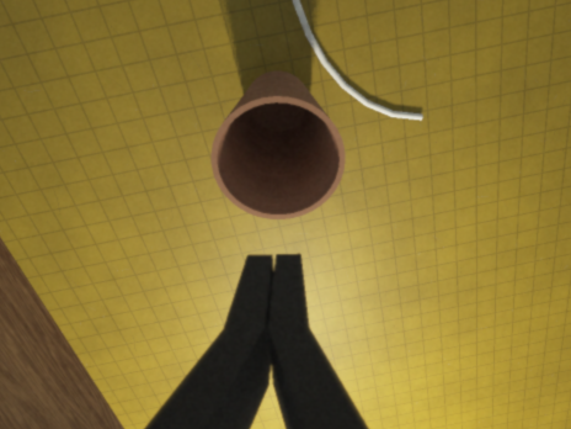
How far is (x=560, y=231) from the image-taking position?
14.31 inches

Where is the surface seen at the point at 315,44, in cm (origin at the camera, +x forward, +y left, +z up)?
(27.4, -2.1, 11.7)

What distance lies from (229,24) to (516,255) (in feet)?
1.063

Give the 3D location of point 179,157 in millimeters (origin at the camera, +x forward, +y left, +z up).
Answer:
(320, 81, 45)

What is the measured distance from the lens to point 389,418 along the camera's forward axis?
494 millimetres

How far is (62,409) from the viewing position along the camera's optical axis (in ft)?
5.415

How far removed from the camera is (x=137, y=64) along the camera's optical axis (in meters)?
0.284

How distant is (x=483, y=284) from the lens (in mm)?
393

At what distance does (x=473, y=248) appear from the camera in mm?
371

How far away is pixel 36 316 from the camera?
1.415 meters

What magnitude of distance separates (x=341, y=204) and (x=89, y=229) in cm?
20.9

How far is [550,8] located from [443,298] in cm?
26.7

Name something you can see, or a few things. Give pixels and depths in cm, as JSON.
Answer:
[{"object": "cup", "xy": [278, 151], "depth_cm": 28.0}]

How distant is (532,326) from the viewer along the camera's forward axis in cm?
42.5
